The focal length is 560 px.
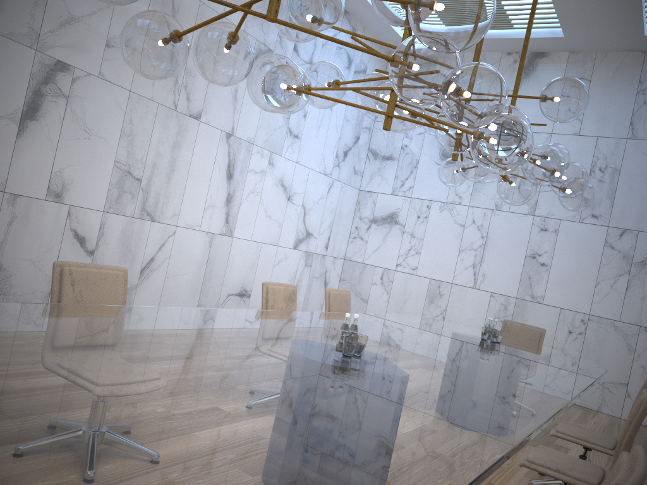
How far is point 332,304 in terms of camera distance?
545 cm

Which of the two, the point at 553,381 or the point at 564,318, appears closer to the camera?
the point at 553,381

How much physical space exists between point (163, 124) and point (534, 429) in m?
5.04

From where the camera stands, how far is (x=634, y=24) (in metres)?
7.14

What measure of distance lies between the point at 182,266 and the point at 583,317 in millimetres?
5463

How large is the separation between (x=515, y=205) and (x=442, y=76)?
7.34ft

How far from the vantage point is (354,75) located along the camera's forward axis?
9.09 metres

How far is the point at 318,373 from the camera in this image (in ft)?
7.93

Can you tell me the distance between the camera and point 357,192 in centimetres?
985

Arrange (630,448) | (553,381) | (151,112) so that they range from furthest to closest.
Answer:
(151,112) → (553,381) → (630,448)

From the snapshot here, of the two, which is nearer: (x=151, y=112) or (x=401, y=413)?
(x=401, y=413)

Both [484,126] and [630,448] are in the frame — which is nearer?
[484,126]

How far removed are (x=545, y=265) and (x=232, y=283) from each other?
450 cm

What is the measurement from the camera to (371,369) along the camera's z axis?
275 centimetres

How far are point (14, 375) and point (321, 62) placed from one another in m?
2.45

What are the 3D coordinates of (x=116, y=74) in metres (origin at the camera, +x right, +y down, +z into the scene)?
(-2.03, -1.65, 5.50)

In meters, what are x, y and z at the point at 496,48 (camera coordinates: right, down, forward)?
(2.71, -3.04, 8.79)

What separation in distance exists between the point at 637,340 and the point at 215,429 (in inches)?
294

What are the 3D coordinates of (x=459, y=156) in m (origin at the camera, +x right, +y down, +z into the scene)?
(1.06, -0.67, 4.37)

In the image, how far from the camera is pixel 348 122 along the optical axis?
9.20 meters

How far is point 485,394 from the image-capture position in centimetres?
276

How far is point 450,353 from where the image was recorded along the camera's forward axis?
3.91 metres

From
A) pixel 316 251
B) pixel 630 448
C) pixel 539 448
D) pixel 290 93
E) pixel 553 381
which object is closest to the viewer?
pixel 290 93
